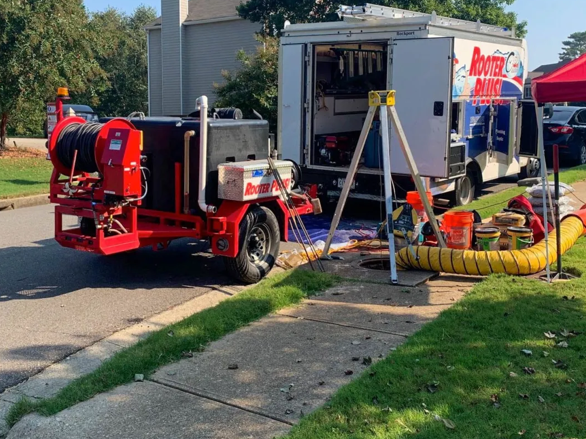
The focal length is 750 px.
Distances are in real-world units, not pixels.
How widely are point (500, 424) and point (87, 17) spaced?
2095 centimetres

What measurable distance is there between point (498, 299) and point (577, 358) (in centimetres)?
157

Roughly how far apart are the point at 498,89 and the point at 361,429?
1008 cm

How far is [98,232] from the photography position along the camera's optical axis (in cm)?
709

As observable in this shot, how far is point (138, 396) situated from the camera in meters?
4.89

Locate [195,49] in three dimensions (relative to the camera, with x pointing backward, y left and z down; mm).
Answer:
(-33748, 4402, -7701)

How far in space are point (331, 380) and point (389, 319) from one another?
151 cm

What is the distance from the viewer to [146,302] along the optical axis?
7356mm

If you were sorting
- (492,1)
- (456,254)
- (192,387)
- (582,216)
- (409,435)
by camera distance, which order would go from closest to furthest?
1. (409,435)
2. (192,387)
3. (456,254)
4. (582,216)
5. (492,1)

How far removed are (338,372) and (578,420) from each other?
5.13 feet

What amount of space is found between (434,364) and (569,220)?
15.9 ft

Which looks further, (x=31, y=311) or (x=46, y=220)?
(x=46, y=220)

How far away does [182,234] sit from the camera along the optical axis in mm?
7882

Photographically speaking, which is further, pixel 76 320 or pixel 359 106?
pixel 359 106

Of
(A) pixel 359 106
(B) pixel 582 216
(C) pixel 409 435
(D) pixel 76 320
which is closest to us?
(C) pixel 409 435

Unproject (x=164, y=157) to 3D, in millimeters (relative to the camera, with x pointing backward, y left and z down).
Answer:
(-8010, 1385, -673)

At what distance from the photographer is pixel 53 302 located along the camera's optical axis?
719cm

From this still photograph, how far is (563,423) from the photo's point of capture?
14.2 feet

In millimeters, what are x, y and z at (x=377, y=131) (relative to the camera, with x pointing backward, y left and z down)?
(-11978, -1331, -1389)

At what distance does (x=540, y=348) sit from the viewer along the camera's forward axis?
558cm

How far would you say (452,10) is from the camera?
94.2 feet

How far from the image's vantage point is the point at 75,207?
7.45 meters

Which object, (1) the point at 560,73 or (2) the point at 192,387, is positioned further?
(1) the point at 560,73
